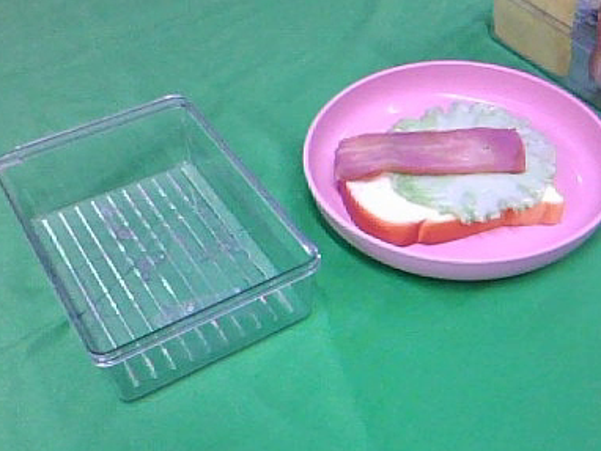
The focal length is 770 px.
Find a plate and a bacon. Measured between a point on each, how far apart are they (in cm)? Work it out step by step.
Plate: at (392, 95), depth ≈ 58.0 cm
Bacon: at (475, 150), depth ≈ 51.5 cm
Gap across the image ≈ 7.5 cm
Depth gap = 58.0 - 51.5 = 6.5 cm
Straight-line distance = √(gap across the image² + depth gap²) = √(7.5² + 6.5²) = 9.9 cm
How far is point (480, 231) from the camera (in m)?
0.499
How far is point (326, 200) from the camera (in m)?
0.506
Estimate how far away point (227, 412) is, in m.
0.423
